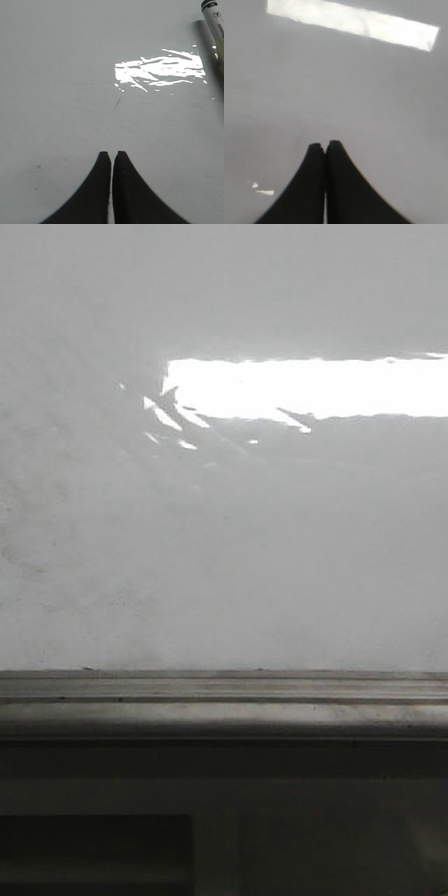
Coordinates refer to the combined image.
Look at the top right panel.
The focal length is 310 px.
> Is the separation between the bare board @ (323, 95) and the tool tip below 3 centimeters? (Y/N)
N.
